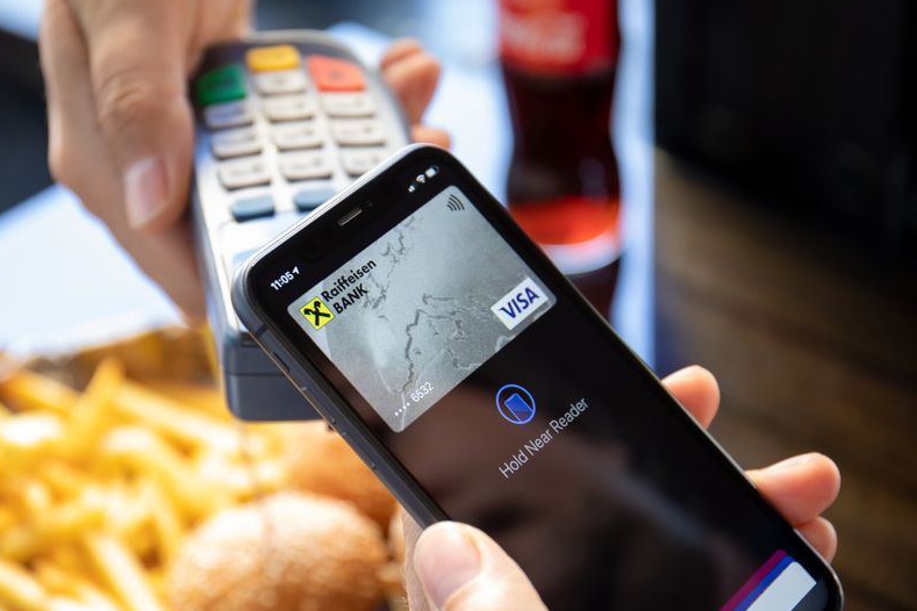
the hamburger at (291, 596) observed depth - 80cm
